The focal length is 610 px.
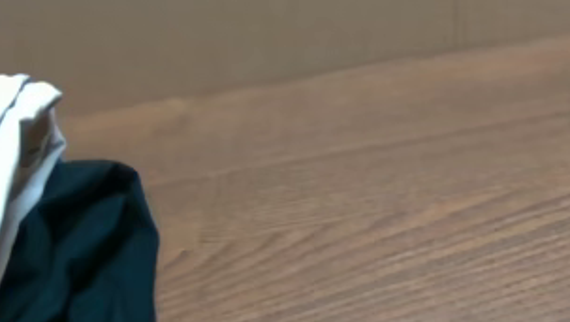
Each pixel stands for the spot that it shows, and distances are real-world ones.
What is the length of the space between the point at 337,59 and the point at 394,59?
57 millimetres

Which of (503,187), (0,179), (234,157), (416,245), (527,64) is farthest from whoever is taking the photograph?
(527,64)

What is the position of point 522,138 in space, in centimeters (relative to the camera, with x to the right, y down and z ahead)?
(17.9, -1.7, 45.1)

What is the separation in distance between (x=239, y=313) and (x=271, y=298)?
20mm

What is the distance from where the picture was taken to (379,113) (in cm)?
51.9

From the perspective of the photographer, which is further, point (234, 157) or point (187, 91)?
point (187, 91)

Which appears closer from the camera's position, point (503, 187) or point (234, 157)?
point (503, 187)

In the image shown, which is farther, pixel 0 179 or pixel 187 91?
pixel 187 91

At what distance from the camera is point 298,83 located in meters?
0.599

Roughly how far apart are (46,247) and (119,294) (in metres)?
0.048

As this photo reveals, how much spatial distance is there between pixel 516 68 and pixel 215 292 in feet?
1.173

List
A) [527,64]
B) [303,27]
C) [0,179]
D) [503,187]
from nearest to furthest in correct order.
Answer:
1. [0,179]
2. [503,187]
3. [527,64]
4. [303,27]

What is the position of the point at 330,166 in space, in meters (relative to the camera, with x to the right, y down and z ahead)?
(0.035, 0.004, 0.460)

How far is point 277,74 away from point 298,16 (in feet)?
0.208

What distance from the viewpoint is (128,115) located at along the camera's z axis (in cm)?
59.5

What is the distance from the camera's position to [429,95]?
21.09 inches

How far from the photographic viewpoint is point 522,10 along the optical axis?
610 millimetres

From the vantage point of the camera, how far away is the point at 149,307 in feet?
1.158

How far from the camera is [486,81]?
1.773 ft

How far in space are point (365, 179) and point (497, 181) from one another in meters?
0.091

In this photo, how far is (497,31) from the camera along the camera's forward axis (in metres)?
0.620

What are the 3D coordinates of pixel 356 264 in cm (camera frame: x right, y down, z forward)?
(4.3, 6.1, 36.3)

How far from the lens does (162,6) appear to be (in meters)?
0.579
